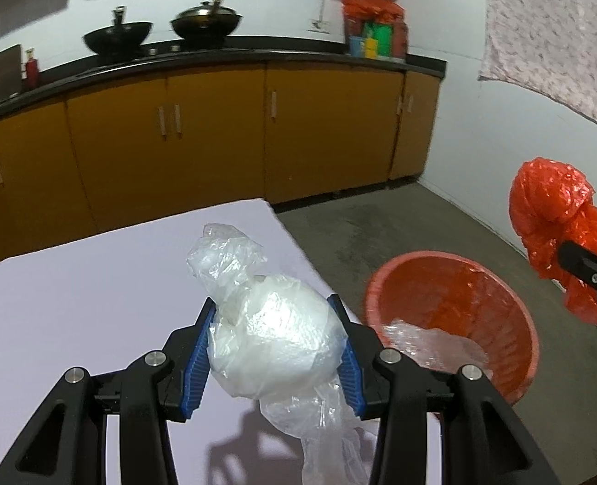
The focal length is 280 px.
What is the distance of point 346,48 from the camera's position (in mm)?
1524

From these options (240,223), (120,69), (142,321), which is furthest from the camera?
(120,69)

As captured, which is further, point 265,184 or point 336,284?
point 265,184

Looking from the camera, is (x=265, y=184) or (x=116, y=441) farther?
(x=265, y=184)

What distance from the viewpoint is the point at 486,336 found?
0.383 metres

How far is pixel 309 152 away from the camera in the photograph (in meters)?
1.240

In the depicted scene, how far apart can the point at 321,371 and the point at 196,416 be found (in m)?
0.187

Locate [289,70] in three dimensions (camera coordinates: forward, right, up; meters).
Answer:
(0.968, -0.023, 0.675)

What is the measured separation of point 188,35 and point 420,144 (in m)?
1.422

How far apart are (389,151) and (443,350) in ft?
4.530

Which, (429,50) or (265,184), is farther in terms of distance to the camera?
(429,50)

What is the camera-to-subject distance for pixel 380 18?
126.9 cm

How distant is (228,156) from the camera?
41.96 inches

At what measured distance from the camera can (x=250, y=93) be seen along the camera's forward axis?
95.2 centimetres

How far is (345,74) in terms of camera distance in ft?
3.557

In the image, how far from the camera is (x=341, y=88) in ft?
3.664

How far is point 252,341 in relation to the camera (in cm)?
8.6

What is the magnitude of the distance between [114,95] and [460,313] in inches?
44.12

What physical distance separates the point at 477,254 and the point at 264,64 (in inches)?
50.96

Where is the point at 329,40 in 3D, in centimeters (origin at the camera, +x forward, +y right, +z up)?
(146.0, 22.4, 127.7)

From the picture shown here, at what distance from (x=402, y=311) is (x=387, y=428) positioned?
43.8cm

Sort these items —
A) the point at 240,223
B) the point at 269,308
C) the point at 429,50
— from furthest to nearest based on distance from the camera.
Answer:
1. the point at 429,50
2. the point at 240,223
3. the point at 269,308

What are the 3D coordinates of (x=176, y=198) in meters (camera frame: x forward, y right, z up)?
(1.051, -0.488, 0.177)
